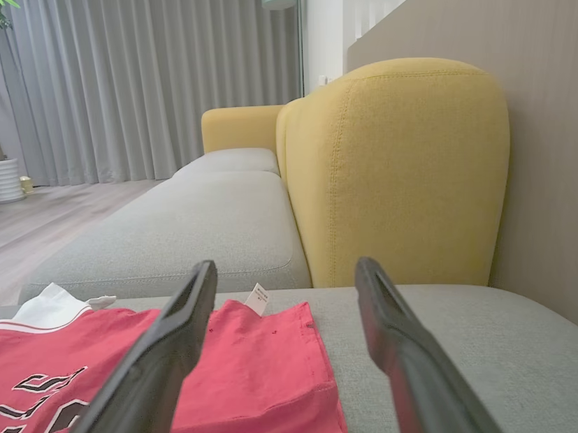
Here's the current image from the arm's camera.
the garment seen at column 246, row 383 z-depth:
27.4 cm
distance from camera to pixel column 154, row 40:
341.1 cm
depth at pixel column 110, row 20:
334.0 cm
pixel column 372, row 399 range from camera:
26.6 cm
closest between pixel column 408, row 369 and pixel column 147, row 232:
Pixel column 408, row 369
